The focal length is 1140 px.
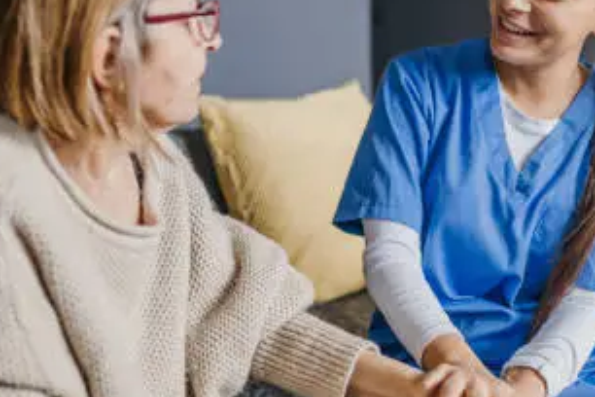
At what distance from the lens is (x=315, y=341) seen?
1232 millimetres

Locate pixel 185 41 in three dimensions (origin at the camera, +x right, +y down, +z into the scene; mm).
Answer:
(-103, -144, 1062)

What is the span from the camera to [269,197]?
87.0 inches

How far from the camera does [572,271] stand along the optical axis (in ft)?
4.82

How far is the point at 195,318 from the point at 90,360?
0.67 feet

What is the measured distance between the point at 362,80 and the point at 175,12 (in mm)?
1915

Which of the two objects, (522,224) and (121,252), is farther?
(522,224)

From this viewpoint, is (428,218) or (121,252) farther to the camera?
(428,218)

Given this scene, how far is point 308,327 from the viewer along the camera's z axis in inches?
49.0

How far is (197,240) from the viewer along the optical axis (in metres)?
1.19

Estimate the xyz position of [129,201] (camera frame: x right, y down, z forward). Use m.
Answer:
(-0.16, 0.00, 1.12)

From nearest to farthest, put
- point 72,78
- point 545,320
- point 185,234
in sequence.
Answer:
point 72,78
point 185,234
point 545,320

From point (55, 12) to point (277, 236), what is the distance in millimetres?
1289

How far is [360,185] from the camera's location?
1.53m

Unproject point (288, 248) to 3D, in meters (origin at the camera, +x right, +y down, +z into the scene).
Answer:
(-0.02, 0.10, 2.23)

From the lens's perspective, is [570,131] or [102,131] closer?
[102,131]

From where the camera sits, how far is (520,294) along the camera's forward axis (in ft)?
5.04

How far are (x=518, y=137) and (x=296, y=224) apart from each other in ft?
2.48

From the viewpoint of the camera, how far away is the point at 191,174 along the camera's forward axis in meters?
1.24

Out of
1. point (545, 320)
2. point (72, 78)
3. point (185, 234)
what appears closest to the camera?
point (72, 78)

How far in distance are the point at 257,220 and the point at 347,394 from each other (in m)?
0.99

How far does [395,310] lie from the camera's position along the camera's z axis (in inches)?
56.5

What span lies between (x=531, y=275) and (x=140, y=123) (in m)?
0.68
